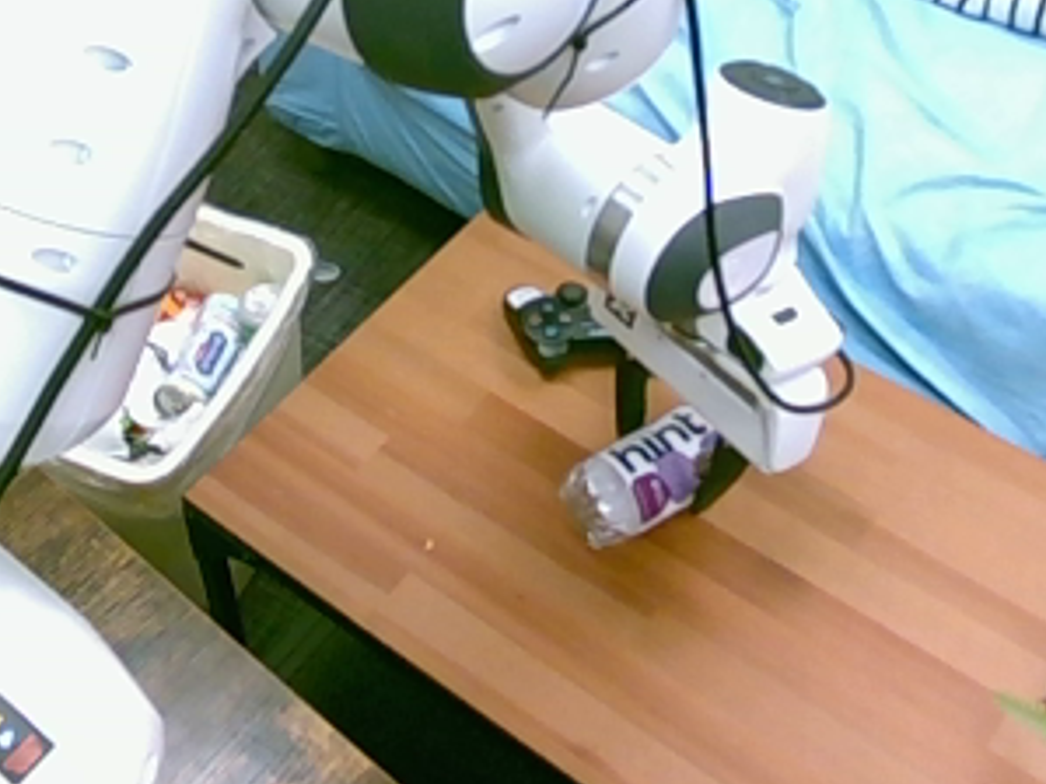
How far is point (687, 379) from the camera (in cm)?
95.2
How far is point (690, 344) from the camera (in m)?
0.943
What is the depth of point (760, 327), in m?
0.867
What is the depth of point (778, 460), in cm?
89.5
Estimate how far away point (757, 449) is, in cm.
90.8
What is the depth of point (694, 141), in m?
0.798
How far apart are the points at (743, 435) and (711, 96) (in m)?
0.243
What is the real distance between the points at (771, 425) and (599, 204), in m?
0.206
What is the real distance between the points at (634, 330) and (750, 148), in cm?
23.0
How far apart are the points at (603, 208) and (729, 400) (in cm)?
20.6
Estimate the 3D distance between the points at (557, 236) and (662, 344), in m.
0.186
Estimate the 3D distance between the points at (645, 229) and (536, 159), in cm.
8.4
